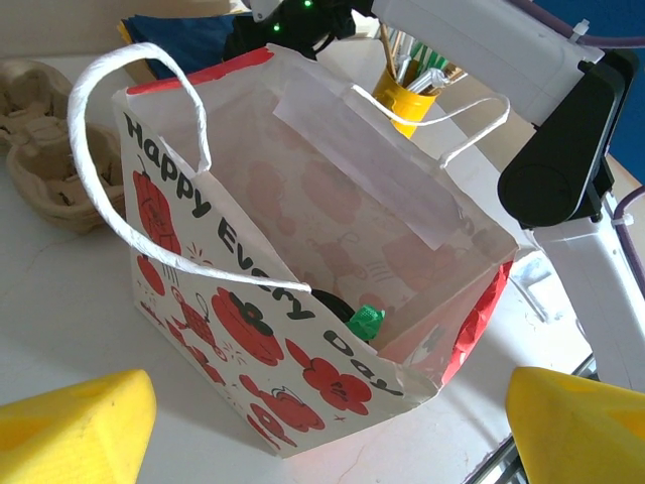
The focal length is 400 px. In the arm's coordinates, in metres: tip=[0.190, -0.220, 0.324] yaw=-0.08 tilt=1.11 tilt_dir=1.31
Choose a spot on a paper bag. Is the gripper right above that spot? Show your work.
Paper bag: at (303, 304)
Spot straight below the gripper: below the picture
Error right in the picture ≈ 0.009 m
Error up in the picture ≈ 0.053 m
Picture right, in the arm's axes = (cos(yaw), sin(yaw)) = (cos(-0.08), sin(-0.08)) = (0.997, -0.080)
Picture up, in the arm's axes = (-sin(yaw), cos(yaw)) = (0.080, 0.997)
Move = error right · picture right + error up · picture up = 0.009 · (0.997, -0.080) + 0.053 · (0.080, 0.997) = (0.013, 0.052) m
Target = tip + move = (0.190, -0.220) + (0.013, 0.052) = (0.203, -0.168) m
Length of the move = √(0.013² + 0.052²) = 0.054 m
Lined up (within 0.02 m)? 0.054 ≥ 0.02, so no
